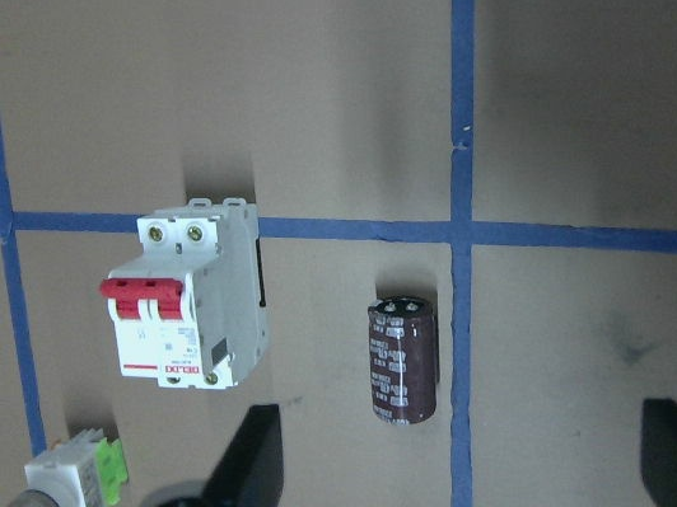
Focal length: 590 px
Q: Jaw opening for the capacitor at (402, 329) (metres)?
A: 0.030 metres
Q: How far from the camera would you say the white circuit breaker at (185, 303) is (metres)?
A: 0.226 metres
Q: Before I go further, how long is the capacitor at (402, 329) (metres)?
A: 0.057 metres
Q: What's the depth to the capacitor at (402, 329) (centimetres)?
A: 25.9 centimetres
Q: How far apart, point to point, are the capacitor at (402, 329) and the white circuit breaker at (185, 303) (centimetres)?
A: 9.1 centimetres
